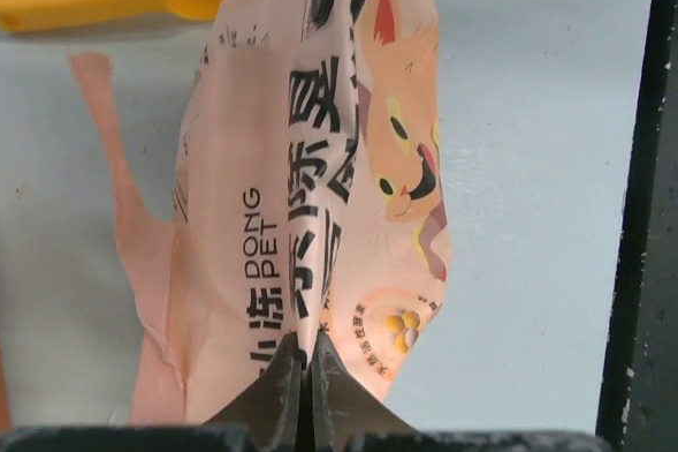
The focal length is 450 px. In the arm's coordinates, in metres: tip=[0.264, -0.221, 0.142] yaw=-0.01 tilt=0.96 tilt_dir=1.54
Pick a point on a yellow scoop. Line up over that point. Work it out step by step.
Yellow scoop: pixel (100, 10)
Spot straight below the gripper: (304, 319)
Offset right in the picture ≈ -0.126 m
Offset up in the picture ≈ 0.192 m
Picture right, in the arm's axes = (cos(yaw), sin(yaw)) = (cos(-0.01), sin(-0.01)) = (1.000, -0.010)
Picture up, in the arm's axes = (-sin(yaw), cos(yaw)) = (0.010, 1.000)
Move = offset right · picture right + offset up · picture up = -0.126 · (1.000, -0.010) + 0.192 · (0.010, 1.000) = (-0.124, 0.193) m
New position = tip + move = (0.264, -0.221) + (-0.124, 0.193) = (0.140, -0.028) m
Length of the move = √((-0.124)² + 0.193²) = 0.229 m
Lined up before moving (within 0.02 m)? 0.229 ≥ 0.02, so no
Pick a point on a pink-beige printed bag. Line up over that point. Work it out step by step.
Pink-beige printed bag: pixel (307, 227)
Spot straight below the gripper: (304, 319)
Offset right in the picture ≈ 0.000 m
Offset up in the picture ≈ 0.029 m
Picture right, in the arm's axes = (cos(yaw), sin(yaw)) = (cos(-0.01), sin(-0.01)) = (1.000, -0.010)
Picture up, in the arm's axes = (-sin(yaw), cos(yaw)) = (0.010, 1.000)
Move = offset right · picture right + offset up · picture up = 0.000 · (1.000, -0.010) + 0.029 · (0.010, 1.000) = (0.000, 0.029) m
New position = tip + move = (0.264, -0.221) + (0.000, 0.029) = (0.264, -0.192) m
Length of the move = √(0.000² + 0.029²) = 0.029 m
Lined up before moving (within 0.02 m)? 0.029 ≥ 0.02, so no
